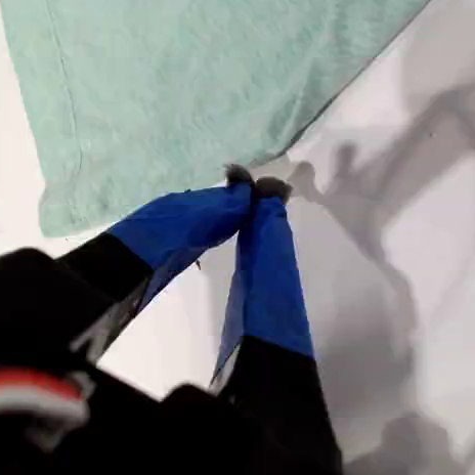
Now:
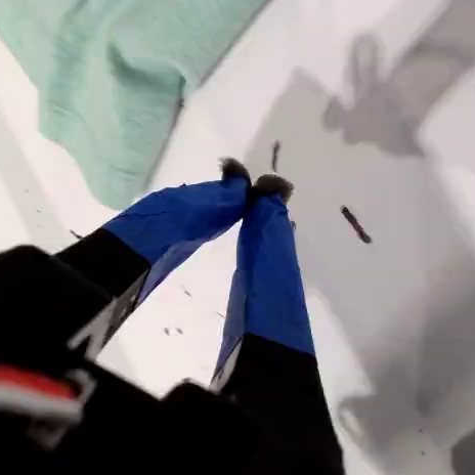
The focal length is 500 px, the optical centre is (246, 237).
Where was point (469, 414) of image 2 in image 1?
[344, 433]
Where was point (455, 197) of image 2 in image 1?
[394, 245]
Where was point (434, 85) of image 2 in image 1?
[409, 140]
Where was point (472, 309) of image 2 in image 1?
[376, 346]
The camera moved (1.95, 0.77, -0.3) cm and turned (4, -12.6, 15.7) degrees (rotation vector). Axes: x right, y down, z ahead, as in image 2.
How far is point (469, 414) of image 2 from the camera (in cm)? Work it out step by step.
Same point in image 1: (344, 433)
Lens distortion: small
With the camera's turn undone = (344, 433) rotated by (-4, 12.6, -15.7) degrees = (531, 439)
Parallax in x = 531 - 469 = 62 px
Pixels from centre = 531 - 246 = 285 px
Depth = (focal length * move right - pixels from centre * move ahead) / parallax = (500 * 1.95 - 285 * (-0.3)) / 62 = (975 - (-85.5)) / 62 = 1060.5 / 62 = 17.1 cm
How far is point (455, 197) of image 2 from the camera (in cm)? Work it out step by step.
Same point in image 1: (394, 245)
Lens distortion: small
With the camera's turn undone = (394, 245) rotated by (-4, 12.6, -15.7) degrees = (524, 222)
Parallax in x = 524 - 455 = 69 px
Pixels from centre = 524 - 246 = 278 px
Depth = (focal length * move right - pixels from centre * move ahead) / parallax = (500 * 1.95 - 278 * (-0.3)) / 69 = (975 - (-83.4)) / 69 = 1058.4 / 69 = 15.3 cm
